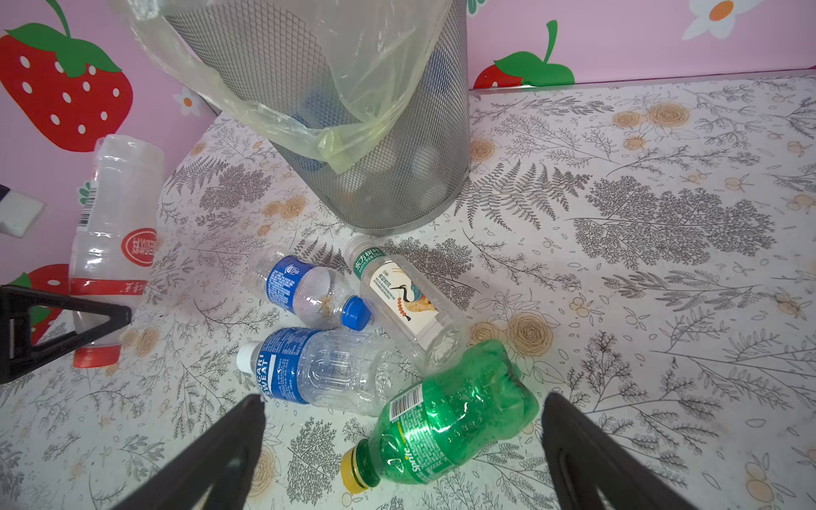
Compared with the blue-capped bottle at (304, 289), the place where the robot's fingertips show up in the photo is lower.
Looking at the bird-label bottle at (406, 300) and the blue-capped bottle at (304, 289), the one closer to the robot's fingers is the bird-label bottle.
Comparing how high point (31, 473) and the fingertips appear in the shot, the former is lower.
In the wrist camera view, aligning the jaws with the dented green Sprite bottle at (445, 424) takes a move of 31 millimetres to the right and 103 millimetres down.
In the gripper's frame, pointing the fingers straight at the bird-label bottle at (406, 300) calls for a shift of 6 millimetres to the right and 62 millimetres down.
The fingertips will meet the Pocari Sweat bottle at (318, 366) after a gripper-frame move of 71 millimetres to the left, 108 millimetres down and 116 millimetres forward.
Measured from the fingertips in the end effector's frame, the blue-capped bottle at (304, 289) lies 99 millimetres to the left, 81 millimetres down and 186 millimetres forward.
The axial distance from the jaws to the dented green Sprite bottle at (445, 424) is 63 millimetres.
